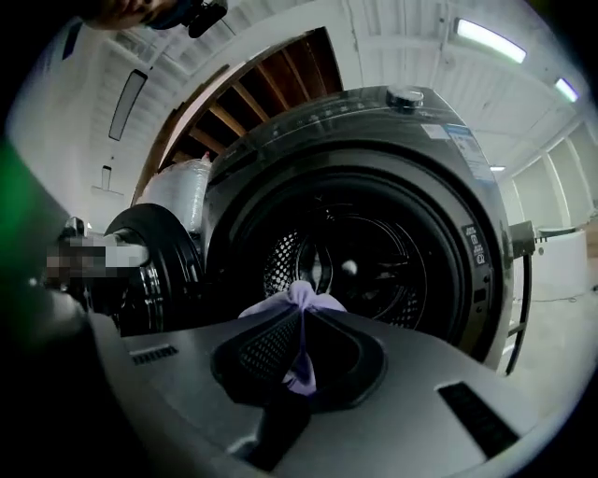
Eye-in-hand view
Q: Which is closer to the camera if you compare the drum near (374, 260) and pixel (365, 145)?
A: Pixel (365, 145)
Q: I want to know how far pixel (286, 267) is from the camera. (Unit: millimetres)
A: 609 millimetres
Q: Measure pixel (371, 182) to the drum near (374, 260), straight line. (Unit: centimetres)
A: 47.7 centimetres
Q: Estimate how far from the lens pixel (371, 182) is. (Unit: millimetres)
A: 171 millimetres
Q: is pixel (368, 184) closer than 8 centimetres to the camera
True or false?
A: False
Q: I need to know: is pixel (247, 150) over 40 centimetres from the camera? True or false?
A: False
